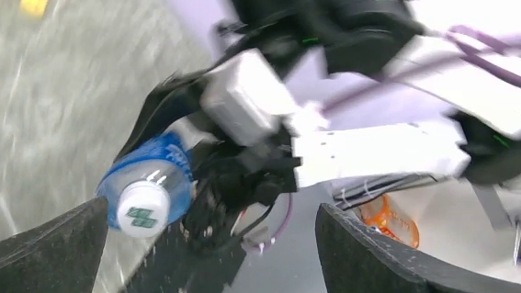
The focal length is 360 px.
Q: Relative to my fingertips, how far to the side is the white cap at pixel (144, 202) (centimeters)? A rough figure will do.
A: left: 4 cm
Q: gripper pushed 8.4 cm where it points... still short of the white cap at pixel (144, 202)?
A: nope
